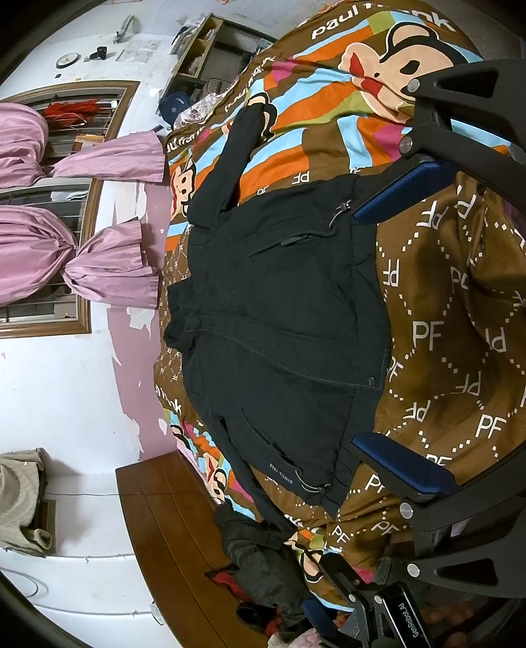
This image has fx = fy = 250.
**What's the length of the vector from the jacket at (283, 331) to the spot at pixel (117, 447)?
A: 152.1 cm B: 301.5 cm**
A

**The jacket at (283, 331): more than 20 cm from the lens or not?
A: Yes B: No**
A

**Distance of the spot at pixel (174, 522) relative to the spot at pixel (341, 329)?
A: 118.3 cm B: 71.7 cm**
A

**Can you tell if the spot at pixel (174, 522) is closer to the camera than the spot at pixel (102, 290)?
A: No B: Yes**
B

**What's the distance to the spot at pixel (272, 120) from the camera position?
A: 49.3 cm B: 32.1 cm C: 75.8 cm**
A

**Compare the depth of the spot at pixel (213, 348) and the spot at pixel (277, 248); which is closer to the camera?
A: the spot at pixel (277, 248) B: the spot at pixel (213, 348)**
A

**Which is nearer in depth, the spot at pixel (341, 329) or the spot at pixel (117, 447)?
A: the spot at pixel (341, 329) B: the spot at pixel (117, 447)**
A

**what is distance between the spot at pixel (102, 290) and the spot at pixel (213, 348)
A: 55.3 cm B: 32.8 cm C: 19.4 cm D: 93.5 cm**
D

